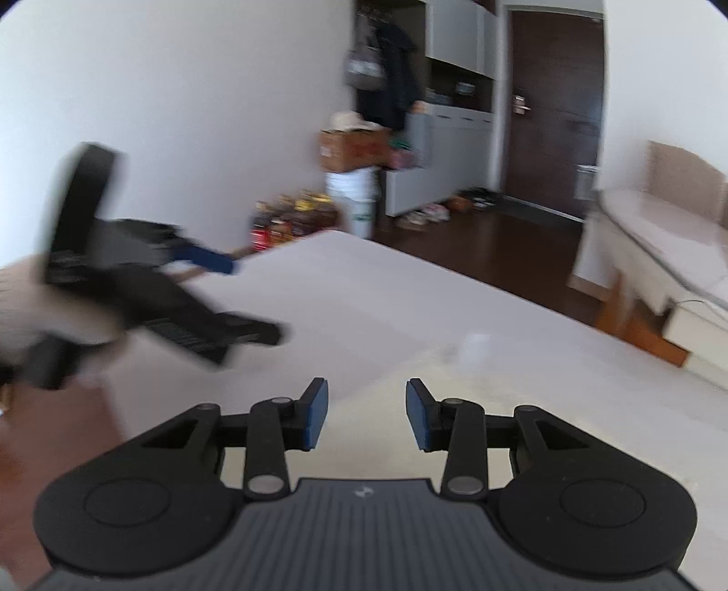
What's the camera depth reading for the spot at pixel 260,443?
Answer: approx. 2.8 inches
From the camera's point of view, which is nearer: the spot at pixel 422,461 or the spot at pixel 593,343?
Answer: the spot at pixel 422,461
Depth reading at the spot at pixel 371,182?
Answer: approx. 81.1 inches
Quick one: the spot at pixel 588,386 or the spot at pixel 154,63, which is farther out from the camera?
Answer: the spot at pixel 154,63
